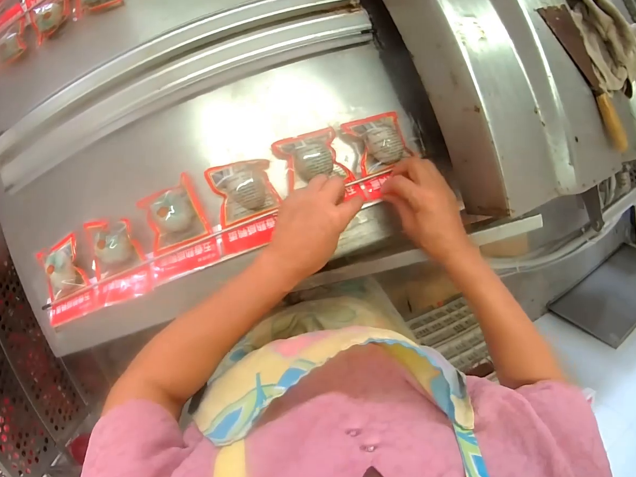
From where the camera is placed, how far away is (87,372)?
2.034ft

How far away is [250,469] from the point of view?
0.152 m

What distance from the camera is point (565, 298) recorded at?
1.524 metres

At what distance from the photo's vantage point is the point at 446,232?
349mm

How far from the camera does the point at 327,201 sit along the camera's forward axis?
345 millimetres

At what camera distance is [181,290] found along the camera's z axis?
46.1 cm

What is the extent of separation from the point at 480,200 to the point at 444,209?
0.063m

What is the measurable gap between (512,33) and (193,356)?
1.625 ft

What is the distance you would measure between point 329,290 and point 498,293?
292 millimetres

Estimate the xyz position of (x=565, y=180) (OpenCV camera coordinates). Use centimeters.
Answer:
(30.9, -7.4, 32.1)

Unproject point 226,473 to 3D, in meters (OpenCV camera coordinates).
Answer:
(-0.049, 0.136, 0.150)

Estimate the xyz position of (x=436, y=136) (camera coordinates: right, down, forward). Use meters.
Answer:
(0.177, -0.152, 0.455)

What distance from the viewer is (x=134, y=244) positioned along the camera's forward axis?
0.392m

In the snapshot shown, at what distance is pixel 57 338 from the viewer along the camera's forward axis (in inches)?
15.82

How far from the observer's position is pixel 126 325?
0.440m
